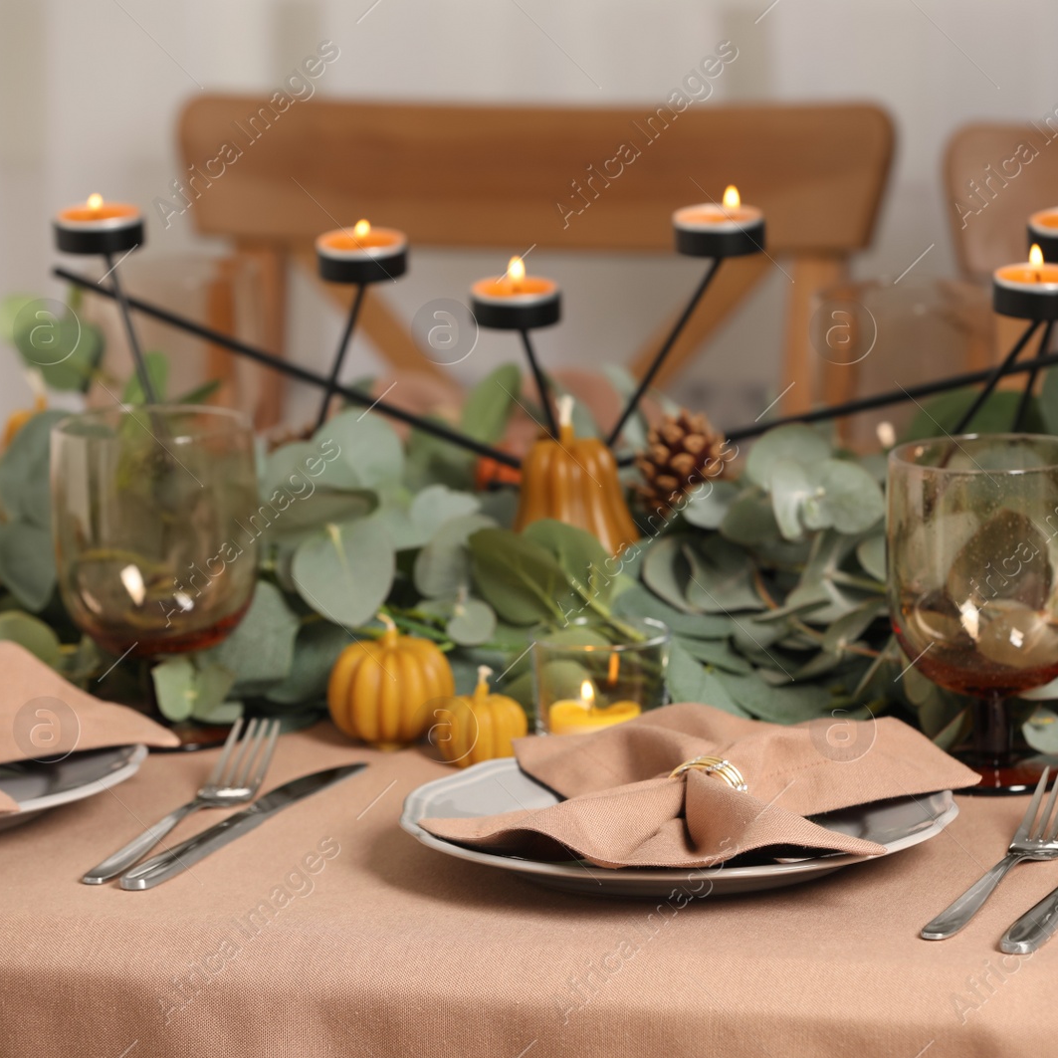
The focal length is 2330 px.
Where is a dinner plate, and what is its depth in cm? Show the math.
Location: (659, 883)
Edge pixels: (401, 825), (936, 835)
Span in the image = sqrt((936 - 401)**2 + (835 - 825)**2) = 535 px
Physical span ~ 24.7 cm
Distance from the camera = focal length * physical span / span in the image = 2330 * 24.7 / 535 = 107.6 cm
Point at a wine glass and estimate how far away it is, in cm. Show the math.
Location: (993, 575)
Edge pixels: (990, 435), (999, 791)
Span in the image = sqrt((999 - 990)**2 + (791 - 435)**2) = 356 px
Physical span ~ 17.4 cm
Distance from the camera = focal length * physical span / span in the image = 2330 * 17.4 / 356 = 113.9 cm
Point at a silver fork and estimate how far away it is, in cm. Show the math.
Location: (211, 793)
Edge pixels: (87, 884), (278, 732)
Span in the image = sqrt((278 - 87)**2 + (884 - 732)**2) = 244 px
Physical span ~ 12.5 cm
Distance from the camera = focal length * physical span / span in the image = 2330 * 12.5 / 244 = 119.4 cm
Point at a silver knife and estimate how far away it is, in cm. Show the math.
Location: (234, 827)
Edge pixels: (122, 887), (364, 763)
Span in the image = sqrt((364 - 122)**2 + (887 - 763)**2) = 272 px
Physical span ~ 13.0 cm
Distance from the camera = focal length * physical span / span in the image = 2330 * 13.0 / 272 = 111.4 cm
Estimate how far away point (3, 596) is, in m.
1.40
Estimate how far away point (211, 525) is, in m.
1.24
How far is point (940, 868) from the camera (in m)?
1.07
